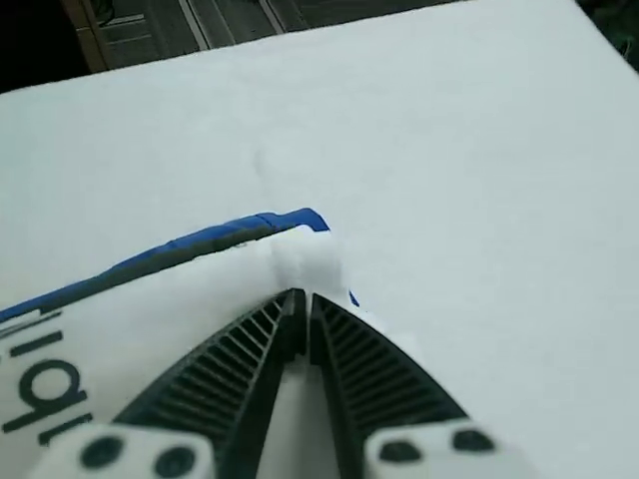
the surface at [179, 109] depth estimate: 9.3 in
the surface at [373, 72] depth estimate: 10.2 in
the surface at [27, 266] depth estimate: 7.6 in
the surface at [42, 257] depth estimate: 7.7 in
